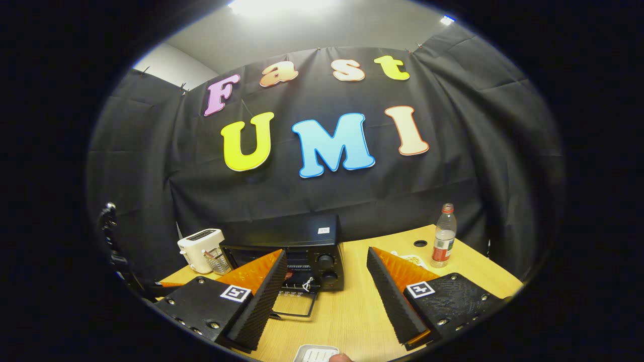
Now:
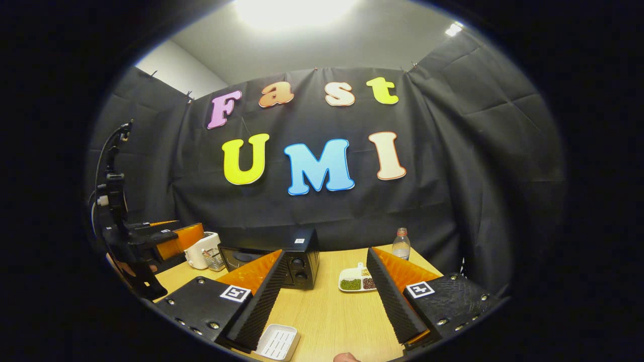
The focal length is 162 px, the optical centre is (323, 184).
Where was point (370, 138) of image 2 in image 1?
[386, 112]
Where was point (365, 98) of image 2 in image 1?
[375, 74]
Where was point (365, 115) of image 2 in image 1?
[378, 90]
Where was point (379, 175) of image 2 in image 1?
[401, 150]
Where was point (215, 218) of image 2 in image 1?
[218, 212]
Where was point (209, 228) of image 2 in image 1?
[212, 223]
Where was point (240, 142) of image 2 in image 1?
[241, 124]
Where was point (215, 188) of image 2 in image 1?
[215, 178]
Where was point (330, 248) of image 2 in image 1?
[353, 237]
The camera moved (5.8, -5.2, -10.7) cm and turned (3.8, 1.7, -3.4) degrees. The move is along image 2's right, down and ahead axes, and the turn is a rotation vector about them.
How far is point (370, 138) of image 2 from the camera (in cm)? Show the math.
In image 1: (386, 112)
Lens distortion: too large to triangulate
Estimated depth ≈ 80.2 cm
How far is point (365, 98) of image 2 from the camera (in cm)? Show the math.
In image 1: (375, 74)
Lens distortion: too large to triangulate
Estimated depth ≈ 83.7 cm
